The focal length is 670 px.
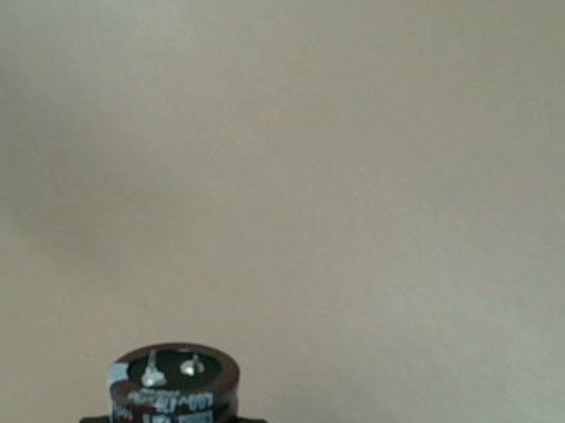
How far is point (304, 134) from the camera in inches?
12.29

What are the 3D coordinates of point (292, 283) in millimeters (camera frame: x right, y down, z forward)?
(4, 34, 316)

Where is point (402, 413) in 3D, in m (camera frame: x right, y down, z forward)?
(0.056, 0.095, 0.322)

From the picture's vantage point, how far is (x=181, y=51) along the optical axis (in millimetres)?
308

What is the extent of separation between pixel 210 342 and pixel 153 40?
0.470 feet

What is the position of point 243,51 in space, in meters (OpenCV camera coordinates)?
(-0.018, -0.073, 0.309)

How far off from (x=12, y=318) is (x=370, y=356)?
171 mm

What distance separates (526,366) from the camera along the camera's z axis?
1.058 feet

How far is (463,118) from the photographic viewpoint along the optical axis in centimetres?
31.5

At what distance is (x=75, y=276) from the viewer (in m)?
0.312

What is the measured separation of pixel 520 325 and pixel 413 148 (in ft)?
0.315

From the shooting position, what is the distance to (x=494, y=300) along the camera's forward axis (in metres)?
0.320

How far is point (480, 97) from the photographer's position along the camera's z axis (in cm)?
31.4

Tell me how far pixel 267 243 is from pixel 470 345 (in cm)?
10.6

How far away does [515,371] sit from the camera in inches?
12.70

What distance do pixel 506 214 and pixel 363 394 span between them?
10.6 centimetres

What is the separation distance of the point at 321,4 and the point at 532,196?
0.426 feet

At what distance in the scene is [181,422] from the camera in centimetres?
14.0
